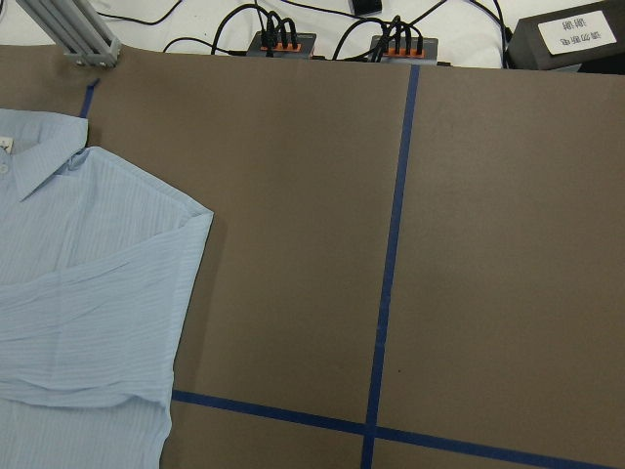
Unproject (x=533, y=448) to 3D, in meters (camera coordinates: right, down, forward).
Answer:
(0.194, 0.191, 0.397)

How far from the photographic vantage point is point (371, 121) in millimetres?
512

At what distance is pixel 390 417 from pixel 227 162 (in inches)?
12.66

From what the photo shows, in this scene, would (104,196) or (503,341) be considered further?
(104,196)

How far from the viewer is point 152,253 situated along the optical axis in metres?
0.498

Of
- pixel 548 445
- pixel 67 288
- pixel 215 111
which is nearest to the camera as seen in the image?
pixel 548 445

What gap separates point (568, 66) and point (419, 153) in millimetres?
230

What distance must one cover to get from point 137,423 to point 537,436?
37.5 centimetres

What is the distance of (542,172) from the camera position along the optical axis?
0.471 meters

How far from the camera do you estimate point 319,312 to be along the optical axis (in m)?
0.457

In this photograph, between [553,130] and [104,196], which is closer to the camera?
[553,130]

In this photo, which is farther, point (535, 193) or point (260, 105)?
point (260, 105)

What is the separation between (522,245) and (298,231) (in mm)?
229

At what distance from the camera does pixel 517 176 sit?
473 millimetres

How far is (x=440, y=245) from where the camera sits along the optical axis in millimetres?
461

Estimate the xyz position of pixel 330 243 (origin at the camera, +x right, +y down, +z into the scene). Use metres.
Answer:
(0.018, 0.011, 0.477)

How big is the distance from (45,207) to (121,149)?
0.111m

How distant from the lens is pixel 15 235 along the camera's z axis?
52.7 cm

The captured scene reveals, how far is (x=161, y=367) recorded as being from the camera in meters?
0.446

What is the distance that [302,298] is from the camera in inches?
18.24

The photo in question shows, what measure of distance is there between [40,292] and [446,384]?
17.33 inches

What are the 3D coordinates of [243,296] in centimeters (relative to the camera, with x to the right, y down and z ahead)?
(-7.3, 6.6, 47.2)

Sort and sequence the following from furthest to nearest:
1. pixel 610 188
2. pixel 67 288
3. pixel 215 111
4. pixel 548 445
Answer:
pixel 215 111 > pixel 67 288 > pixel 610 188 > pixel 548 445
